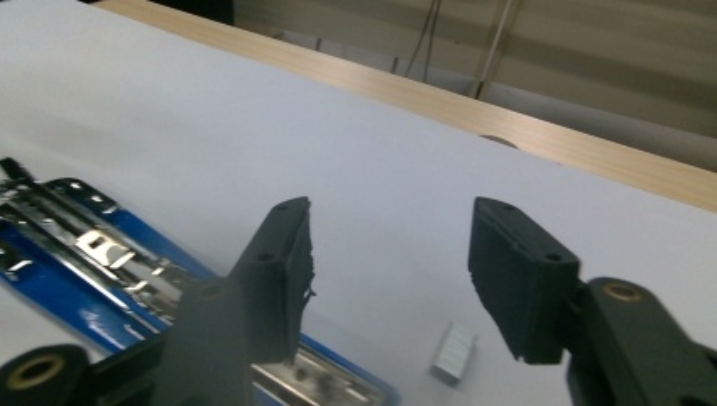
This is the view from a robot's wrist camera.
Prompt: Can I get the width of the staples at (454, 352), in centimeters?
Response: about 1.3 centimeters

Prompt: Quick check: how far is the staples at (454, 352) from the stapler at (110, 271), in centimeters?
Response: about 15.0 centimeters

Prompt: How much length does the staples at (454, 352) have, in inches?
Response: about 1.0 inches

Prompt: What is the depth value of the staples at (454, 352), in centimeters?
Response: about 16.5 centimeters

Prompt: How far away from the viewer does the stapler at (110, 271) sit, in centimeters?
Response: about 14.9 centimeters

